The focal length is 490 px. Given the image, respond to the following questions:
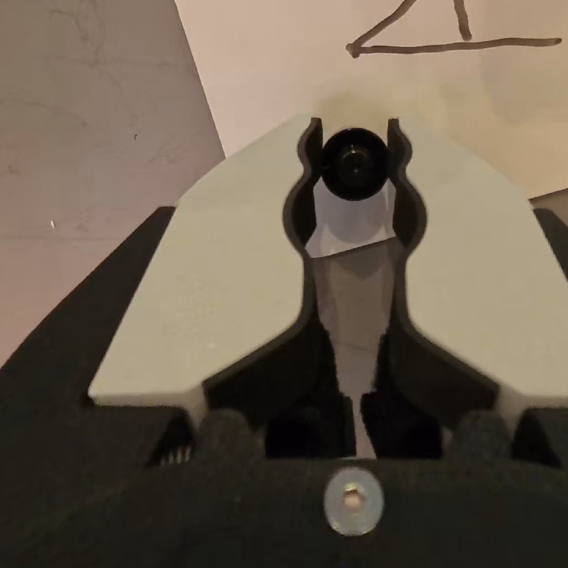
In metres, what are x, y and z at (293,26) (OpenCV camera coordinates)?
(0.002, -0.073, 0.129)

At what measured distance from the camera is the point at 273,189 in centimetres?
9.7

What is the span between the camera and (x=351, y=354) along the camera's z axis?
0.559 feet

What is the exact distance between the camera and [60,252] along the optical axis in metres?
0.164

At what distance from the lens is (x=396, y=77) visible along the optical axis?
0.132m

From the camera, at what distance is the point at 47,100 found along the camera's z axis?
0.145 metres

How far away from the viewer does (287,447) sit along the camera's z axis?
0.605 feet

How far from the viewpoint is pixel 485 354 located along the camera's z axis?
68 mm

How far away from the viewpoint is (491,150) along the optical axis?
0.138 m

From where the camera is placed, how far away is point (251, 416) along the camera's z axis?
3.06 inches
